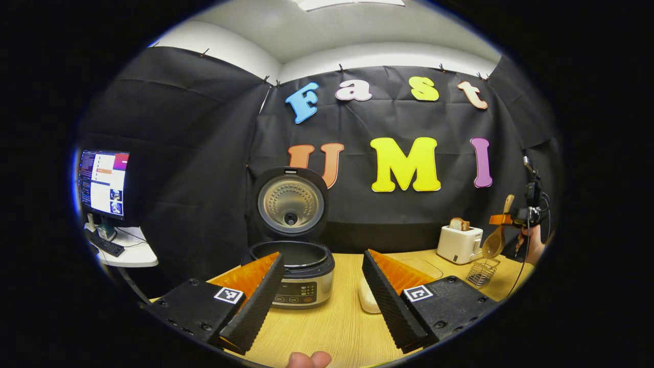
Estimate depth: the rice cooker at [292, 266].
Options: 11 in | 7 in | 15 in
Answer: 11 in
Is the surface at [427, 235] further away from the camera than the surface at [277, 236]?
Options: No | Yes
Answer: Yes
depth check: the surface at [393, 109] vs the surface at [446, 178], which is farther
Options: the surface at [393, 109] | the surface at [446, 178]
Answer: the surface at [393, 109]
